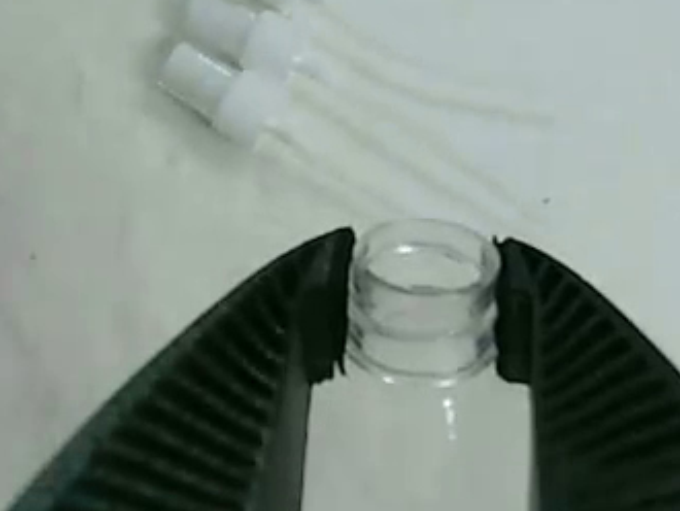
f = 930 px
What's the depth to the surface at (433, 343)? 13.4 cm.
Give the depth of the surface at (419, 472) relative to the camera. 31.9 cm.
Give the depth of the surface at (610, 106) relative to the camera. 34.1 cm.
